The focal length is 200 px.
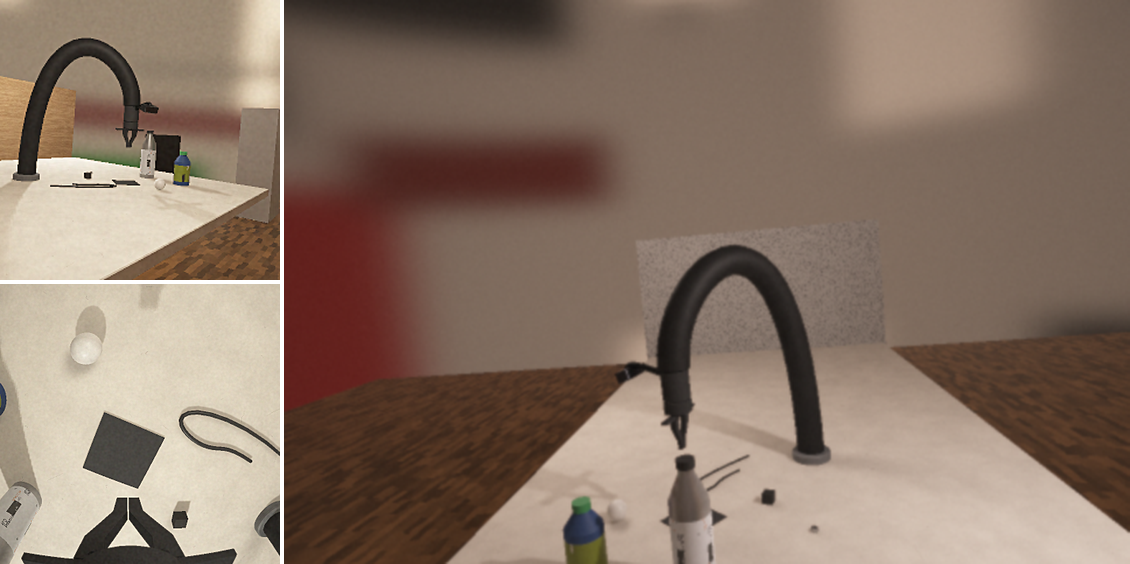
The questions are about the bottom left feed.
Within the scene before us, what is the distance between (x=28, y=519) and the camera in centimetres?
24.2

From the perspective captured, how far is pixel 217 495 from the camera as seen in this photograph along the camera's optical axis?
31.5 cm

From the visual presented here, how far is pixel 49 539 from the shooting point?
12.91 inches

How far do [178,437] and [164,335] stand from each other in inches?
5.61

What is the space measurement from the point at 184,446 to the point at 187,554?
251mm

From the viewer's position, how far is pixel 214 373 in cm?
26.2

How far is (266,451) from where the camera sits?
299mm

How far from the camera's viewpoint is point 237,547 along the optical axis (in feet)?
1.188

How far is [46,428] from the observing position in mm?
270

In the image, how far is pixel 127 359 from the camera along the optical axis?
0.253 metres

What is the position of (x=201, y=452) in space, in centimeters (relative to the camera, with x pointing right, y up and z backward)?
(9.4, -4.1, -29.2)

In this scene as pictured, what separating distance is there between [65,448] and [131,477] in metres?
0.109

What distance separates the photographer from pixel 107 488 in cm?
30.0

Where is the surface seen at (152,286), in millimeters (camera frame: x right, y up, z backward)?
(19, 186, -227)

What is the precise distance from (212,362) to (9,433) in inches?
12.52

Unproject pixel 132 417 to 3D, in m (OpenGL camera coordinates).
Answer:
(-0.010, 0.008, -0.273)
